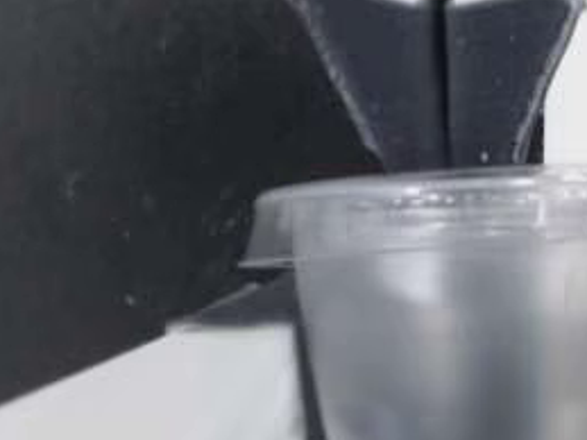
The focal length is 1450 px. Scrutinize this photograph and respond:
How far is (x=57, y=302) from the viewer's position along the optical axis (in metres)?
0.159

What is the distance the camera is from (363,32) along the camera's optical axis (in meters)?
0.111

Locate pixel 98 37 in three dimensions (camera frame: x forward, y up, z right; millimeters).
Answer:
(169, 21, -22)

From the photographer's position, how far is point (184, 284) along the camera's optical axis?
0.511 feet

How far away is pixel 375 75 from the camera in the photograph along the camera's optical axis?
0.112 meters

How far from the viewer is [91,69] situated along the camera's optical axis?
0.552ft

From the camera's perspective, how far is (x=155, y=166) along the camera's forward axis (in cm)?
16.2

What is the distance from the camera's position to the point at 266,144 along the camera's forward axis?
0.159 meters

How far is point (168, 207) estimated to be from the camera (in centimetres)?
16.0

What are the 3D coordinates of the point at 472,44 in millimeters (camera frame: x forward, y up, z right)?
(110, 13, 14)

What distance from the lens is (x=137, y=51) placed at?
0.167 metres

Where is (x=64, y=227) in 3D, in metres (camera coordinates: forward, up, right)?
(0.163, -0.001, -0.025)
